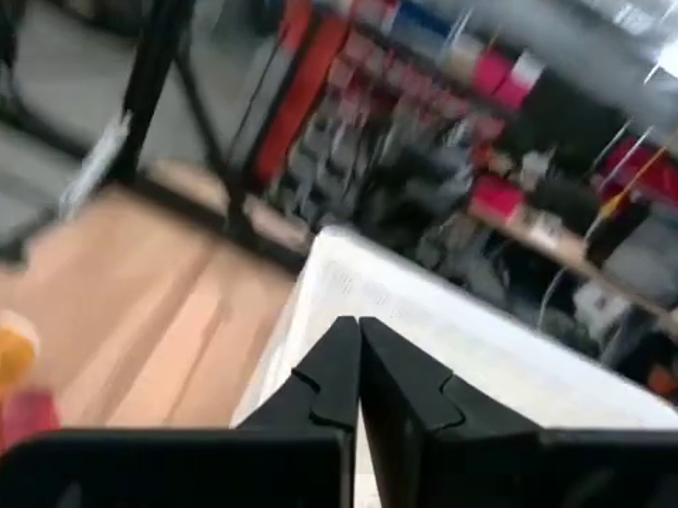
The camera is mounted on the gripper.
- What's the as-the-crow-flies distance from the spot at (661,404) to the spot at (651,343) in centimetres?
- 261 cm
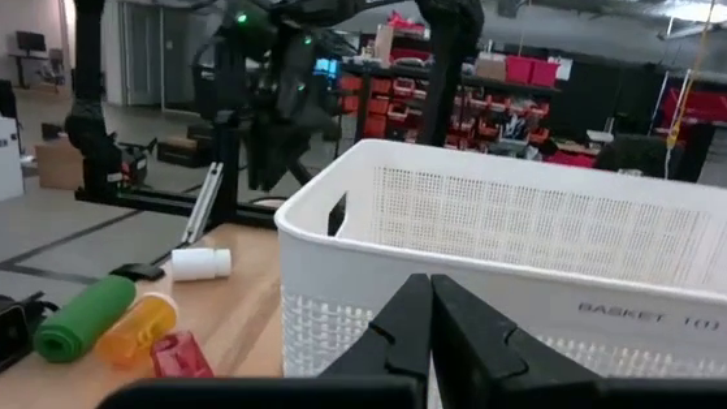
- What's the as-the-crow-flies distance from the spot at (396,186) to the spot at (1,115) in centimetres?
- 333 cm
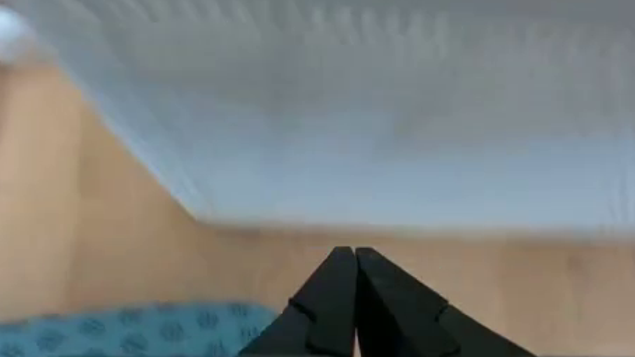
- What's the as-the-crow-flies distance from the spot at (16,133) to the spot at (558,353) in centimetres?
- 33 cm
